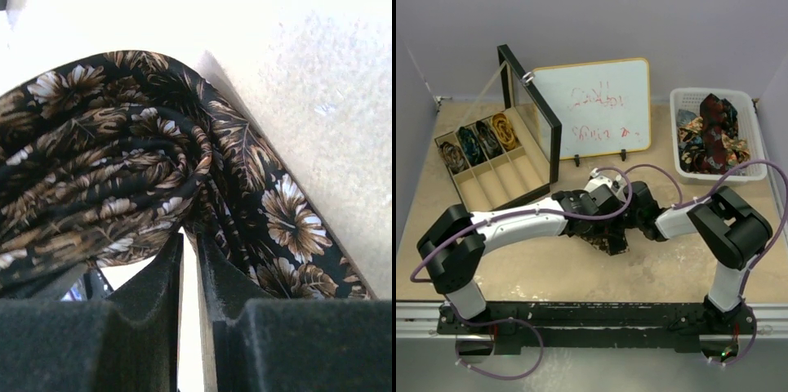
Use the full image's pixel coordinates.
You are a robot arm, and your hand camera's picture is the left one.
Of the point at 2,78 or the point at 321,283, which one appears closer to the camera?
the point at 321,283

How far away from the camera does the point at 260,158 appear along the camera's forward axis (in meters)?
0.11

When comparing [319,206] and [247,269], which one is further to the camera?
[247,269]

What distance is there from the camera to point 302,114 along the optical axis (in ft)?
0.32

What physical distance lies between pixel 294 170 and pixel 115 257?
6.4 cm

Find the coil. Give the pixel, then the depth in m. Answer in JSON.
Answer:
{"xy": [53, 180], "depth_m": 0.113}

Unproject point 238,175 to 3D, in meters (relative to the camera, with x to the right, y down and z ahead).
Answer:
(0.014, -0.007, 0.116)

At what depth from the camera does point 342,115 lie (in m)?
0.09

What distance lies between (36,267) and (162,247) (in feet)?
0.14

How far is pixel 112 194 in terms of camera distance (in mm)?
113

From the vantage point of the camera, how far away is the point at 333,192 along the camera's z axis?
96mm

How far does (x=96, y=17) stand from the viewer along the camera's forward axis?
0.18 m

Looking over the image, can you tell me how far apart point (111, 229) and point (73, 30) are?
16.1cm

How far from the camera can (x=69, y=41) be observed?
0.22 m

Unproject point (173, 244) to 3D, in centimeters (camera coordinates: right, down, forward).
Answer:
(-0.8, 1.7, 12.4)

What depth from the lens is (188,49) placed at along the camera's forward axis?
0.419ft

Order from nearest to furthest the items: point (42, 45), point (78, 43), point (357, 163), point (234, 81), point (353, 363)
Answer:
point (353, 363) < point (357, 163) < point (234, 81) < point (78, 43) < point (42, 45)

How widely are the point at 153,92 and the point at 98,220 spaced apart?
1.89 inches
